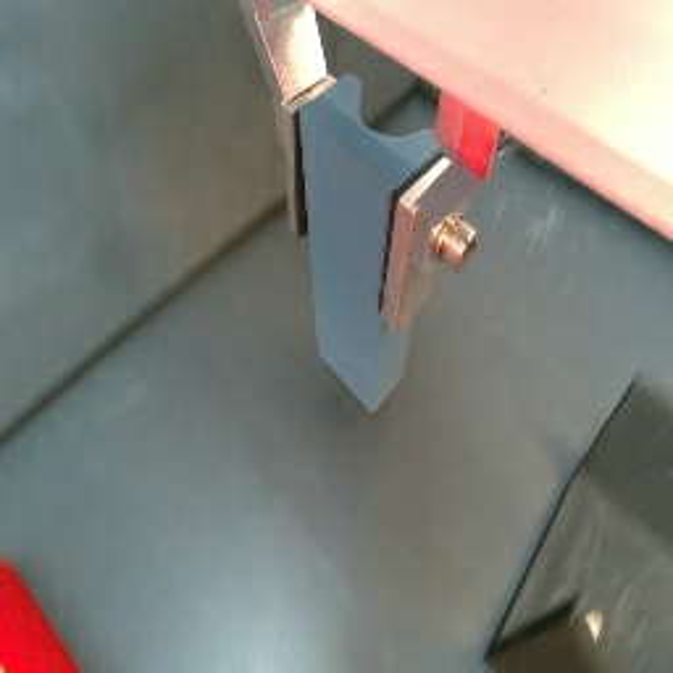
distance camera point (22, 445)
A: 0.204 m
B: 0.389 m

A

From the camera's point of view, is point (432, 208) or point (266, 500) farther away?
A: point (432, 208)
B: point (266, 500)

B

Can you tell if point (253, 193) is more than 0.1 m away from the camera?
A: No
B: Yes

B

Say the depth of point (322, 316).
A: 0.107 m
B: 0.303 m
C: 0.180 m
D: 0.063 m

C

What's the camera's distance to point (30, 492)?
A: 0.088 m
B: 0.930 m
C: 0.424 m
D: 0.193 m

D

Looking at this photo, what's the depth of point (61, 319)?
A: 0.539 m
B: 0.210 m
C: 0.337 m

B

